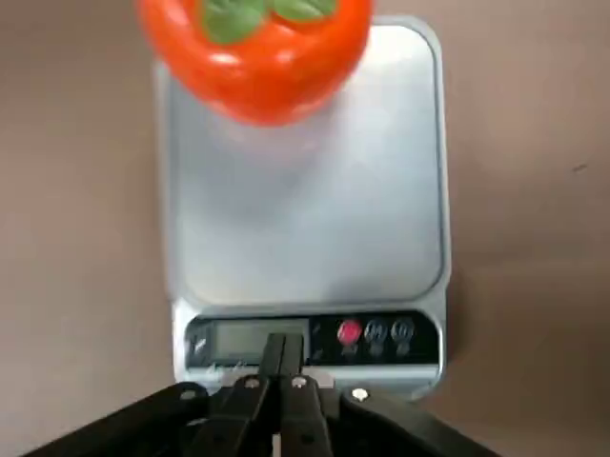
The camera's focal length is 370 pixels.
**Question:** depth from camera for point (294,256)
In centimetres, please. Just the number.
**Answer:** 19.2

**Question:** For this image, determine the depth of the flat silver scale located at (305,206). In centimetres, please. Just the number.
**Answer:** 19.2

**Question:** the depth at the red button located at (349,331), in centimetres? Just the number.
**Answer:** 20.7

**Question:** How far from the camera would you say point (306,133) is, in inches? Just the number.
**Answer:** 7.5

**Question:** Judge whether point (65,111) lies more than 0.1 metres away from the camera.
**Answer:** yep

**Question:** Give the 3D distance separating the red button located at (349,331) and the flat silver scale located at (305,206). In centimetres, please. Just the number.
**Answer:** 7.5

